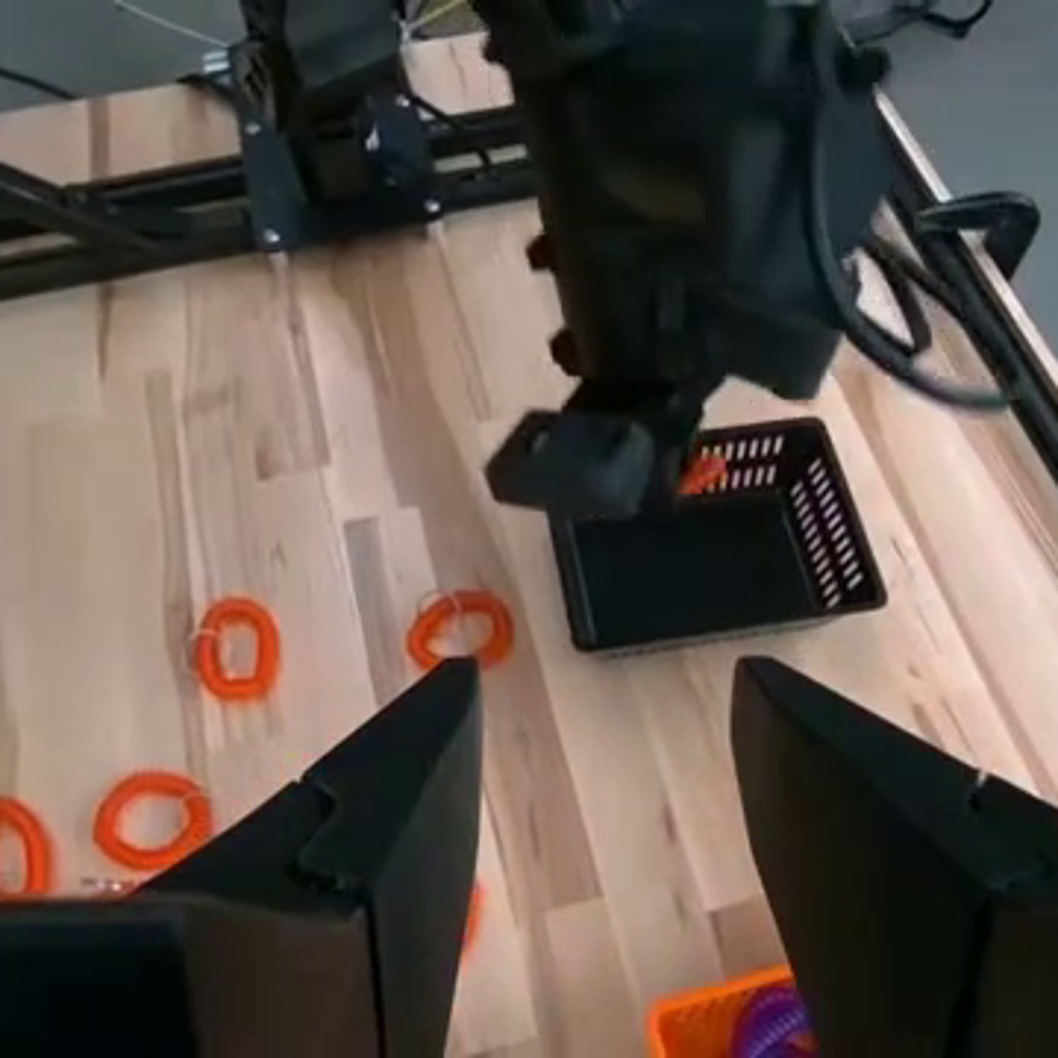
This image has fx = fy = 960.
(1) Width of the orange-red spring keychain at pixel [236, 612] please.
(A) 8.4 centimetres
(B) 4.4 centimetres
Solution: B
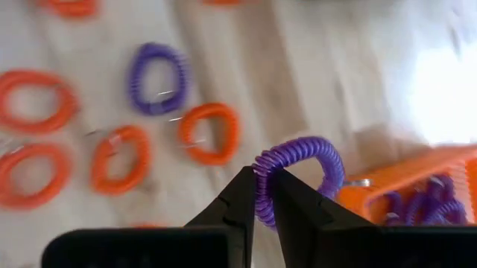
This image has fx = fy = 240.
(2) Width of the purple coiled spring keychain at pixel [151, 51] please.
(A) 7.6 centimetres
(B) 4.6 centimetres
Solution: B
